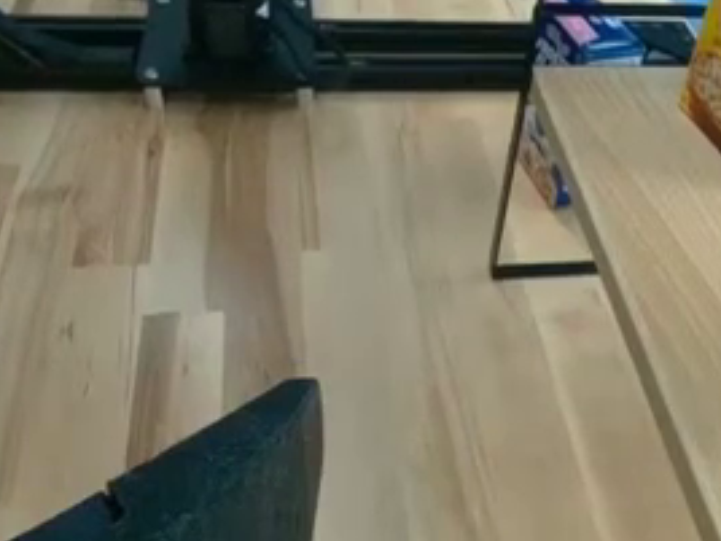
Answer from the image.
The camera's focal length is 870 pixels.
Is the camera closer to the surface at (119, 152) than to the surface at (703, 501)? Nope.
Say which is more distant from the camera: the surface at (248, 335) or the surface at (281, 168). surface at (281, 168)
Is the separation between the surface at (439, 248) and the camera under 15 inches? Nope.
What distance is the surface at (566, 30) from the camera at (inches)? Digits only. 20.3
Camera-to-surface at (299, 515) range (inches)? Digits only. 3.9
